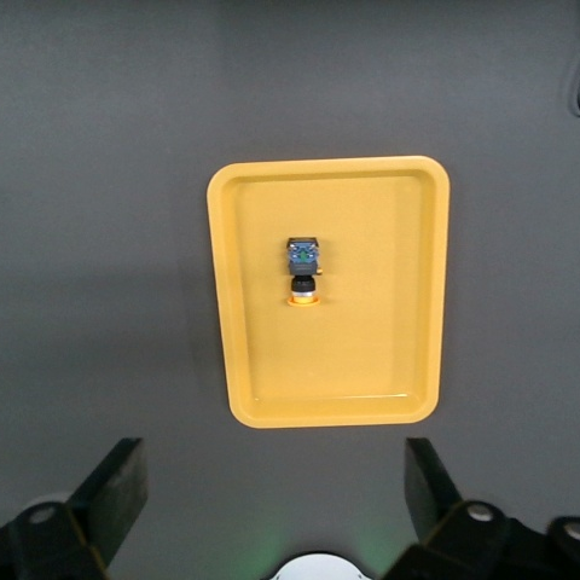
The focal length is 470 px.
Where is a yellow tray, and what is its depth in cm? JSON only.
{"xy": [351, 359], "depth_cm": 60.5}
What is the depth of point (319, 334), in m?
0.59
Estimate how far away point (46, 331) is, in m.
0.60
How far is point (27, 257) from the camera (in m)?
0.57
